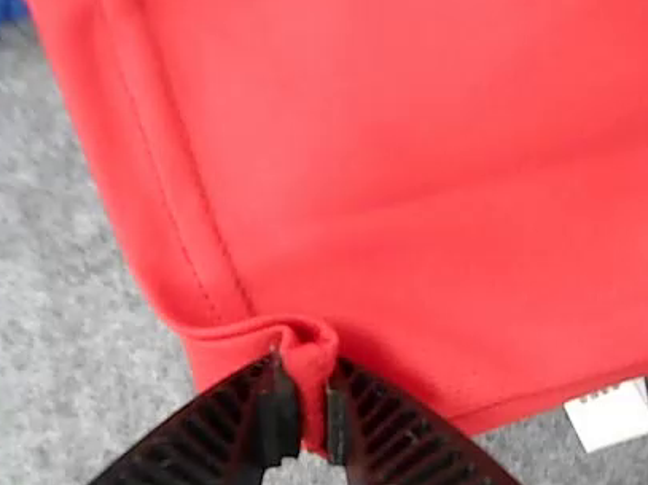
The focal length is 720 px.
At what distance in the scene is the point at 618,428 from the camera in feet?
0.47

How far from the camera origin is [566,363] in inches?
5.22

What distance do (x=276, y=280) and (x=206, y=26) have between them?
0.05m

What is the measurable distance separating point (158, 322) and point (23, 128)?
0.04 meters

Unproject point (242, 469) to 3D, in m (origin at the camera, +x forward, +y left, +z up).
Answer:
(0.099, 0.011, -0.031)

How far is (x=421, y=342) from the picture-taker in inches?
5.26

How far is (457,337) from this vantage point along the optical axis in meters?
0.13

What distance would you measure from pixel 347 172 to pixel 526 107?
1.31 inches

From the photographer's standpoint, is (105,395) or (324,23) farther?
(105,395)

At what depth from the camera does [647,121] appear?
12.6 centimetres

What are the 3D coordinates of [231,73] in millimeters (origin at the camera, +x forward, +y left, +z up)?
(130, 16, 30)

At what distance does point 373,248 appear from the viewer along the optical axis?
0.433 feet

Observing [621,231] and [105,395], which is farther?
[105,395]

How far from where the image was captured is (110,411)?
0.494 feet

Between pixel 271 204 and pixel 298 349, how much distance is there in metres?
0.03

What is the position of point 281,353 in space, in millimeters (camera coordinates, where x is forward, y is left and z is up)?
(125, 7, -19)

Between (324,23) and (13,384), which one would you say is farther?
(13,384)

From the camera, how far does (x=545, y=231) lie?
130 mm

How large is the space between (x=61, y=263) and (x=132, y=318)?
18 mm

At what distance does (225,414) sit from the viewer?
109 mm

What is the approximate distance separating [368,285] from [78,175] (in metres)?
0.06
